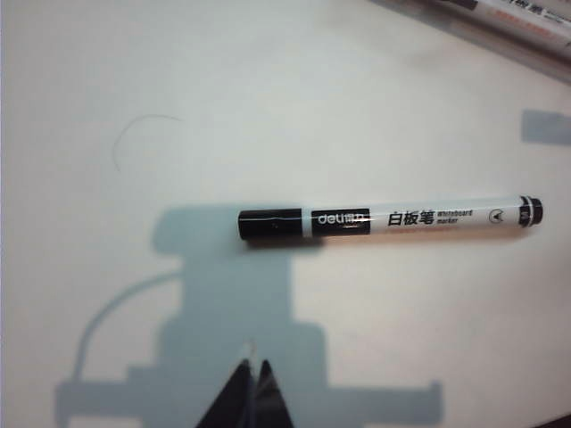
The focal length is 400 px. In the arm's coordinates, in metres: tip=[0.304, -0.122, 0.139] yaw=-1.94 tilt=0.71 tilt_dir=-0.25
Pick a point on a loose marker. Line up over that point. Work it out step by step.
Loose marker: at (390, 220)
Going straight down, the gripper lands at: (295, 333)
Error right in the picture ≈ 0.045 m
Error up in the picture ≈ 0.055 m
Picture right, in the arm's axes = (cos(yaw), sin(yaw)) = (cos(-1.94), sin(-1.94)) = (-0.361, -0.933)
Picture up, in the arm's axes = (-sin(yaw), cos(yaw)) = (0.933, -0.361)
Move = error right · picture right + error up · picture up = 0.045 · (-0.361, -0.933) + 0.055 · (0.933, -0.361) = (0.035, -0.062) m
Goal = tip + move = (0.304, -0.122) + (0.035, -0.062) = (0.339, -0.184) m
Distance to move = √(0.035² + (-0.062)²) = 0.071 m
Lined up before moving (within 0.02 m)? 0.071 ≥ 0.02, so no
